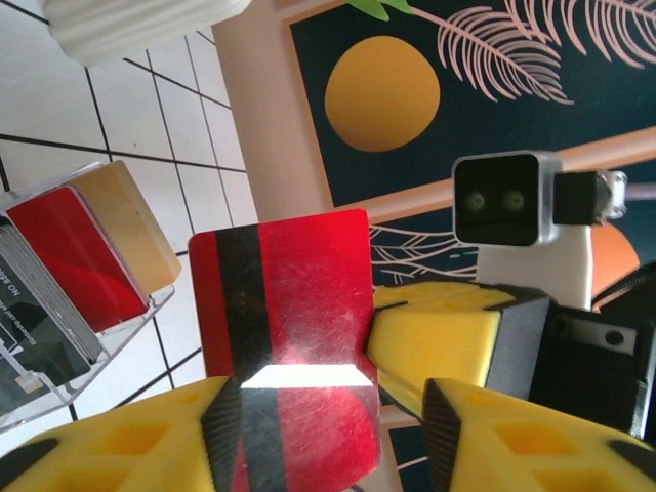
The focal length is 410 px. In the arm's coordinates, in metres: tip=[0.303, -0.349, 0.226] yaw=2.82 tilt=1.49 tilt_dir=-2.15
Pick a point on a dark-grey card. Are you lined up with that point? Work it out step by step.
Dark-grey card: at (31, 328)
Spot straight below the gripper: left of the picture
Error right in the picture ≈ 0.025 m
Error up in the picture ≈ 0.075 m
Picture right, in the arm's axes = (cos(yaw), sin(yaw)) = (cos(2.82), sin(2.82)) = (-0.949, 0.316)
Picture up, in the arm's axes = (-sin(yaw), cos(yaw)) = (-0.316, -0.949)
Move = error right × picture right + error up × picture up = 0.025 × (-0.949, 0.316) + 0.075 × (-0.316, -0.949) = (-0.047, -0.063) m
New position = tip + move = (0.303, -0.349) + (-0.047, -0.063) = (0.256, -0.412) m
Length of the move = √((-0.047)² + (-0.063)²) = 0.079 m
Lined up (within 0.02 m)? 0.079 ≥ 0.02, so no
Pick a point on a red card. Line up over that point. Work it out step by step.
Red card: at (298, 309)
Spot straight below the gripper: left of the picture
Error right in the picture ≈ -0.006 m, ignoring height (the point only appears right of the landing spot because of the viewpoint)
Error up in the picture ≈ 0.023 m
Picture right, in the arm's axes = (cos(yaw), sin(yaw)) = (cos(2.82), sin(2.82)) = (-0.949, 0.316)
Picture up, in the arm's axes = (-sin(yaw), cos(yaw)) = (-0.316, -0.949)
Move = error right × picture right + error up × picture up = -0.006 × (-0.949, 0.316) + 0.023 × (-0.316, -0.949) = (-0.002, -0.024) m
New position = tip + move = (0.303, -0.349) + (-0.002, -0.024) = (0.301, -0.373) m
Length of the move = √((-0.002)² + (-0.024)²) = 0.024 m
Lined up before moving (within 0.02 m)? 0.024 ≥ 0.02, so no
